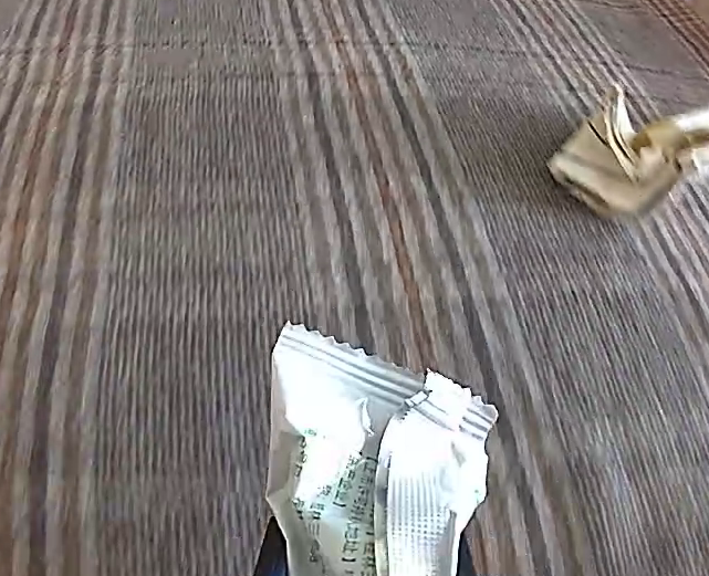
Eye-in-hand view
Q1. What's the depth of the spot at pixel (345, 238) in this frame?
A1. 21.5 cm

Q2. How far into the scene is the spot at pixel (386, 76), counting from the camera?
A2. 27.9 cm

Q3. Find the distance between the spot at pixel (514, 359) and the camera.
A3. 19.5 cm

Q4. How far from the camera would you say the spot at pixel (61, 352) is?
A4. 17.5 cm

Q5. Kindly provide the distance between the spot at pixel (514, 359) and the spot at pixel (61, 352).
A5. 12.9 cm

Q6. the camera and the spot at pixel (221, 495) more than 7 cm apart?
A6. yes

